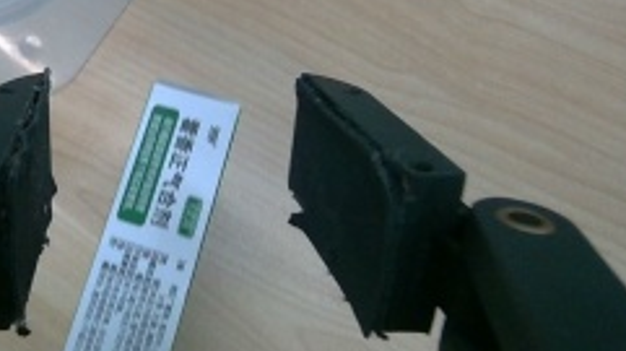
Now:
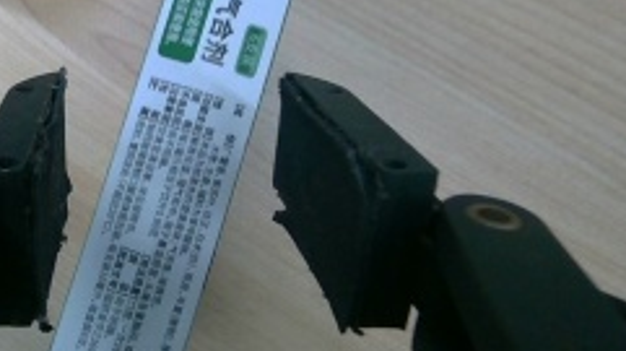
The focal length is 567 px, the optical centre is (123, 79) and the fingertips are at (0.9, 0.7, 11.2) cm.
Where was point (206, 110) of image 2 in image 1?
[154, 265]
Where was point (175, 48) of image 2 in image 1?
[130, 213]
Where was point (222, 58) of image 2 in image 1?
[167, 222]
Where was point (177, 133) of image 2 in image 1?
[131, 284]
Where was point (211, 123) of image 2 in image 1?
[158, 276]
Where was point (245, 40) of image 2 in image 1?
[185, 208]
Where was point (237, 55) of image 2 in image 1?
[179, 220]
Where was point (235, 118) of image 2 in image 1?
[177, 271]
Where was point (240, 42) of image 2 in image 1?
[181, 210]
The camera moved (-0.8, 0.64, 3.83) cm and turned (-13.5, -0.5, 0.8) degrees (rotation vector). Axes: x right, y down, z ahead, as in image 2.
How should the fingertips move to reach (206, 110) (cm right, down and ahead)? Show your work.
Match in image 1: (154, 265)
Lens distortion: small
Corrected for the turn = (154, 265) rotated by (13.5, 0.5, -0.8) degrees = (159, 125)
Shift in x = 159 − 206 = -47 px
Pixels from centre = 159 − 123 = 36 px
Depth = (focal length × move right − pixels from centre × move ahead) ÷ shift = (567 × (-0.8) − 36 × 3.83) ÷ (-47) = (-453.6 − 137.88) ÷ (-47) = -591.48 ÷ (-47) = 12.6 cm
Right of the camera = (x − centre x) × depth ÷ focal length = (206 − 123) × 12.6 ÷ 567 = 1.8 cm
Down from the camera = (y − centre y) × depth ÷ focal length = (110 − 79) × 12.6 ÷ 567 = 0.7 cm
From the fingertips = (right, down, depth) − fingertips = (1.8, 0.7, 12.6) − (0.9, 0.7, 11.2) = (0.9, 0.0, 1.4) cm
Between the fingers? maybe
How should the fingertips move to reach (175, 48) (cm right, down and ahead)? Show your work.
Match in image 1: (130, 213)
Lens distortion: small
Corrected for the turn = (130, 213) rotated by (13.5, 0.5, -0.8) degrees = (136, 77)
Shift in x = 136 − 175 = -39 px
Pixels from centre = 136 − 123 = 13 px
Depth = (focal length × move right − pixels from centre × move ahead) ÷ shift = (567 × (-0.8) − 13 × 3.83) ÷ (-39) = (-453.6 − 49.79) ÷ (-39) = -503.39 ÷ (-39) = 12.9 cm
Right of the camera = (x − centre x) × depth ÷ focal length = (175 − 123) × 12.9 ÷ 567 = 1.2 cm
Down from the camera = (y − centre y) × depth ÷ focal length = (48 − 79) × 12.9 ÷ 567 = -0.7 cm
From the fingertips = (right, down, depth) − fingertips = (1.2, -0.7, 12.9) − (0.9, 0.7, 11.2) = (0.3, -1.4, 1.7) cm
Between the fingers? no
